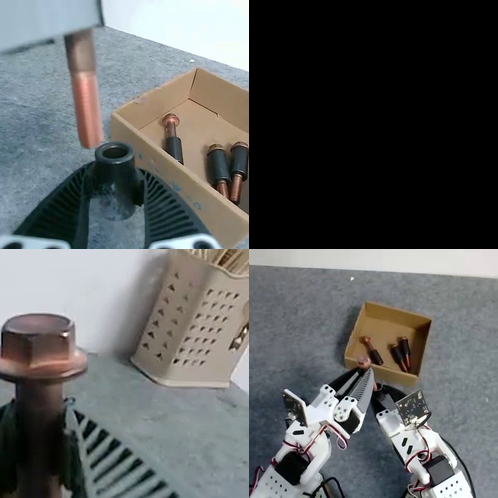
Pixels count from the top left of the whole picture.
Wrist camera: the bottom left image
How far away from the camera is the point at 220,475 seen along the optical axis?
533 mm

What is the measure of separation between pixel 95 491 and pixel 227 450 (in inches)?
19.94

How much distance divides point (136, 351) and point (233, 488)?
23.1 centimetres

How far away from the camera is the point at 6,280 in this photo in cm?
54.1

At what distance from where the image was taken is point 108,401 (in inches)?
22.51

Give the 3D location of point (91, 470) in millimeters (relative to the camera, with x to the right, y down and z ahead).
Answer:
(-6, 18, 104)

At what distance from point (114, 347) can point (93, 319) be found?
6.2 centimetres

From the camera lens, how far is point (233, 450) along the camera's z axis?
59.6 cm

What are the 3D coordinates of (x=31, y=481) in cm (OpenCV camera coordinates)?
(-2.1, 2.5, 12.7)

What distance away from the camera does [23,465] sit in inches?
4.95

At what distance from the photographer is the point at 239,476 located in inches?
21.55

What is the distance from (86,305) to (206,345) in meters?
0.16

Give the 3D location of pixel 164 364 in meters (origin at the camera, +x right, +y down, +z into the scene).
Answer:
(0.047, -0.010, 0.666)

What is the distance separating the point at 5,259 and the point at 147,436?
8.65 inches

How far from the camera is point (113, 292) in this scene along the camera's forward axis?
2.104 feet

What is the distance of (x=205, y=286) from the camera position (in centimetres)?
63.2

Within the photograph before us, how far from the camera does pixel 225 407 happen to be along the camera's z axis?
0.69 meters
